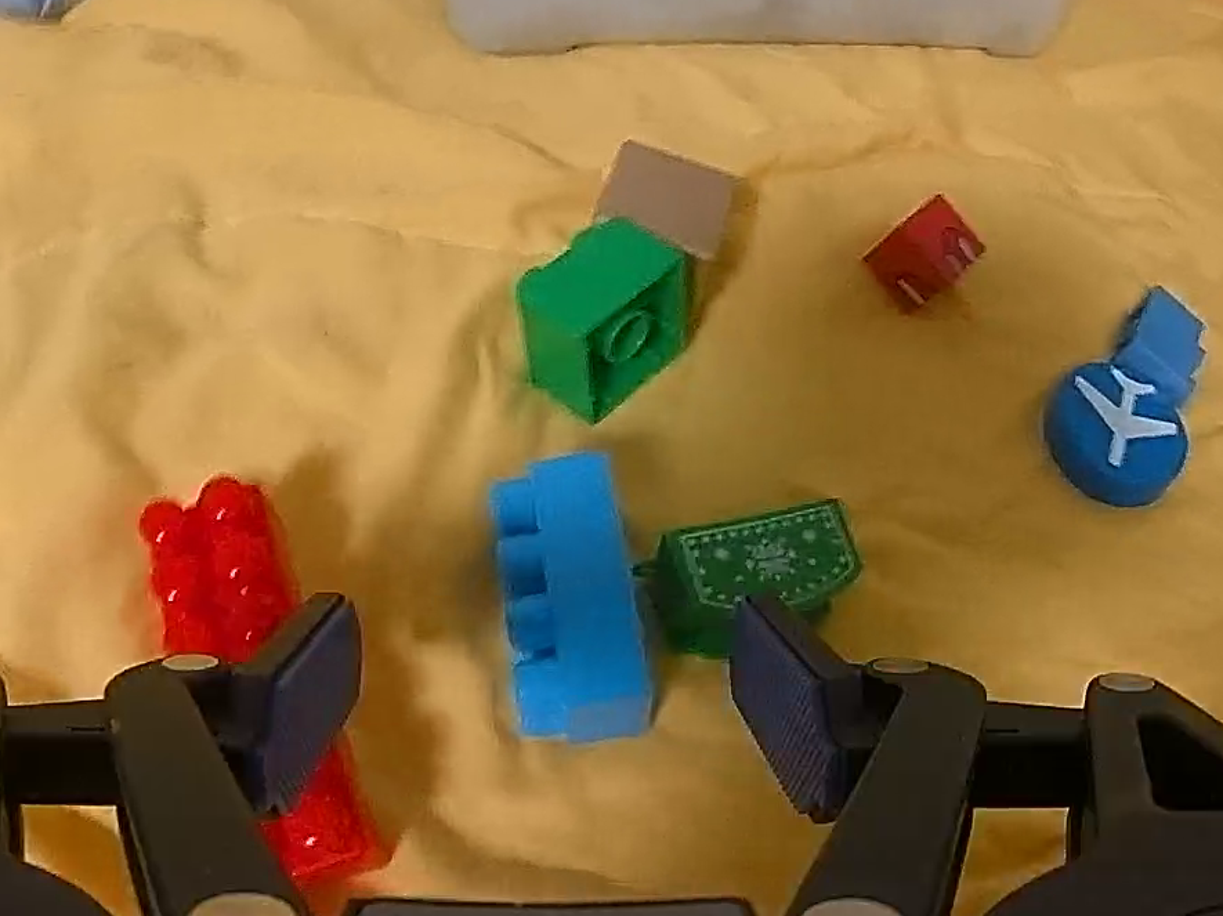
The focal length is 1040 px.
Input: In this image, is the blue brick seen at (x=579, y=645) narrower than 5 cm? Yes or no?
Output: Yes
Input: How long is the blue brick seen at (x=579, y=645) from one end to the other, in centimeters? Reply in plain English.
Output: About 5.2 cm, I think.
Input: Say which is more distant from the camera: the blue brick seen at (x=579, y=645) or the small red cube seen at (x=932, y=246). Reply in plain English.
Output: the small red cube
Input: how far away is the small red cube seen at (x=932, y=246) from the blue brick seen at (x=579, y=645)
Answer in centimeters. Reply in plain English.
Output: roughly 14.3 cm
